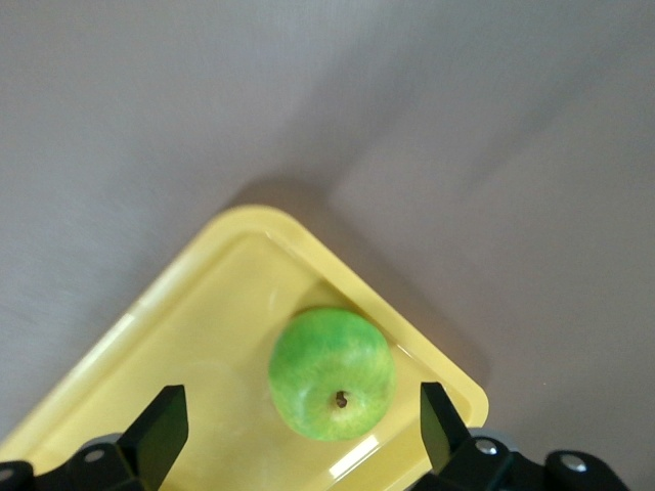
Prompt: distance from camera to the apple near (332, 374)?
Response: 22.6 centimetres

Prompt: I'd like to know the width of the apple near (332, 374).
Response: 7.8 centimetres

